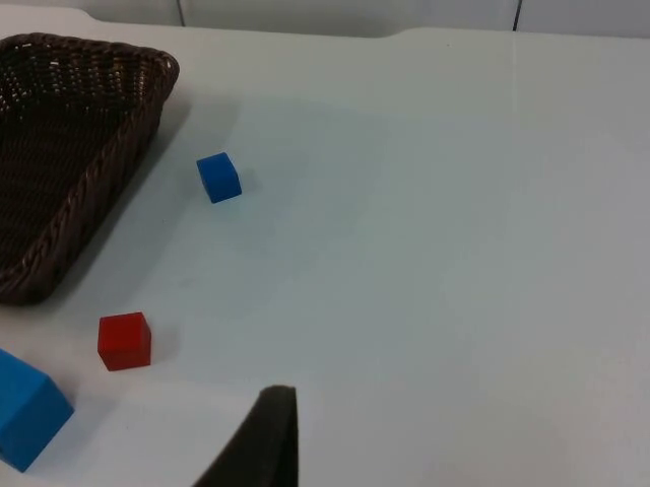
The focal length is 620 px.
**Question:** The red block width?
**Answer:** 36 millimeters wide.

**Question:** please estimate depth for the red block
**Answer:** Close to 424 millimeters.

